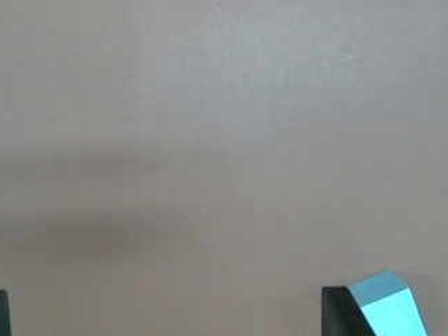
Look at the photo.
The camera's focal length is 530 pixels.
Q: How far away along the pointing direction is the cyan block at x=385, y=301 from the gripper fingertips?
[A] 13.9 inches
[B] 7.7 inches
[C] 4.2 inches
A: A
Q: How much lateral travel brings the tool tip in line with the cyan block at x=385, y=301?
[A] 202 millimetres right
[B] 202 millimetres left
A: A
